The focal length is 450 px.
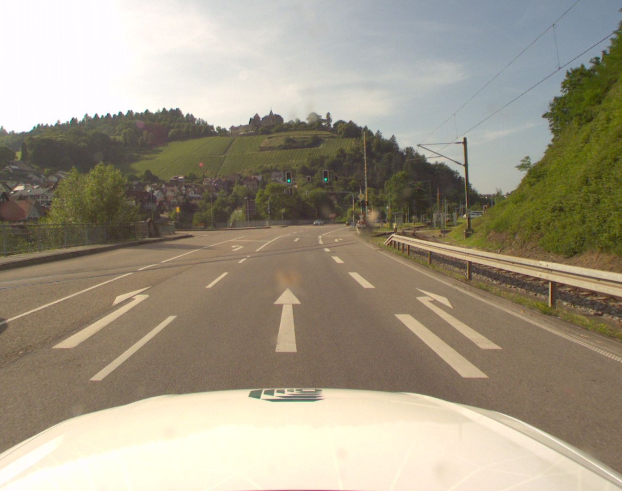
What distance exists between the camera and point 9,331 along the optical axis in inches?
239

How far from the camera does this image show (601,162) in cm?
2078

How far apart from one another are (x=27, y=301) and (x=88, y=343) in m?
4.26

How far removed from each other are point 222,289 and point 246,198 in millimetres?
67392

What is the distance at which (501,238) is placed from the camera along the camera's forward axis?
2719 centimetres

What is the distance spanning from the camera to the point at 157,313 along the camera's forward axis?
746 centimetres

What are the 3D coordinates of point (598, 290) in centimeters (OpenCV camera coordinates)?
(407, 62, 679)

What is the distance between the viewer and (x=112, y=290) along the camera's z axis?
980cm

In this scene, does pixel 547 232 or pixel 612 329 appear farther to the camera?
pixel 547 232

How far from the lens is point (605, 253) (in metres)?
16.4

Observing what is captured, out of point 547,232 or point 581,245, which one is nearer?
point 581,245

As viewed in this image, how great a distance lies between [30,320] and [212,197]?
58304 millimetres

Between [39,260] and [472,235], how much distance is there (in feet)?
93.2

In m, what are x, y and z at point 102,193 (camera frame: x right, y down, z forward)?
(-13.35, -3.27, 27.52)

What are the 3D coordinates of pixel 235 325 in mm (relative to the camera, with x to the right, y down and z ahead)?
(-1148, 1167, 6650)

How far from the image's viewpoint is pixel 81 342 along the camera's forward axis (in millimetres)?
5652

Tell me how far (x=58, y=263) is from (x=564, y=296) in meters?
15.9

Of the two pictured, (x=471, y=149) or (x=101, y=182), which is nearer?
(x=101, y=182)

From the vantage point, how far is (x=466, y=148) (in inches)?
1339

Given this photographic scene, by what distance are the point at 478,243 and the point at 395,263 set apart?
14.4 meters

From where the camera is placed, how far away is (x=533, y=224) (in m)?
22.8

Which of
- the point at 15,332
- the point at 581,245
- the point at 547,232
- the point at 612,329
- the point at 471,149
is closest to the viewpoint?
the point at 15,332

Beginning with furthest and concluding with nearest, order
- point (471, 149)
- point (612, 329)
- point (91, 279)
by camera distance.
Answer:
point (471, 149)
point (91, 279)
point (612, 329)
